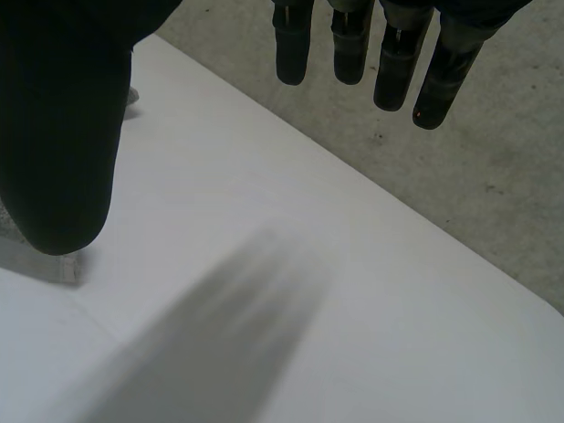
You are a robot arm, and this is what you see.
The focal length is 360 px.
Camera-wise, the point at (487, 163) or the point at (315, 226), which is closer? Use a full sentence. Of the point at (487, 163) and the point at (315, 226), the camera is closer to the point at (315, 226).
What is the depth value of the table @ (537, 311)? Use a full sentence. In camera coordinates, the table @ (537, 311) has a depth of 58.1 cm.
please estimate depth for the point at (440, 151)
Use a full sentence. From the viewpoint of this photo, the point at (440, 151) is 61.8 cm away.
How far away from the viewer does the point at (464, 161) sit? Use a full sentence. From the viewpoint of this photo, the point at (464, 161) is 60.8 cm away.
Looking at this photo, what's the depth of the point at (290, 91)? Use a full sentence. The depth of the point at (290, 91) is 69.2 cm.
Estimate how far the table @ (537, 311) lies from the point at (487, 163) in the physical scene. Use a full sentence. Taking depth into account, the point at (487, 163) and the table @ (537, 311) are 25.1 cm apart.
How far is the point at (313, 64) away from the point at (315, 226)? Use a full sentence. The segment joining the point at (313, 64) and the point at (315, 226) has a length of 35.6 cm.
How far is the point at (464, 161) to the point at (374, 125)? Use a full sentence. A straight line from the point at (464, 161) to the point at (374, 125) would be 16.3 cm long.
